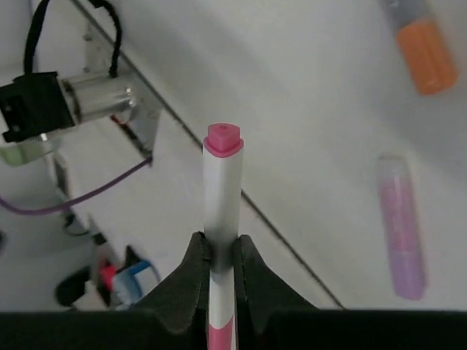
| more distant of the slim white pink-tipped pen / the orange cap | the orange cap |
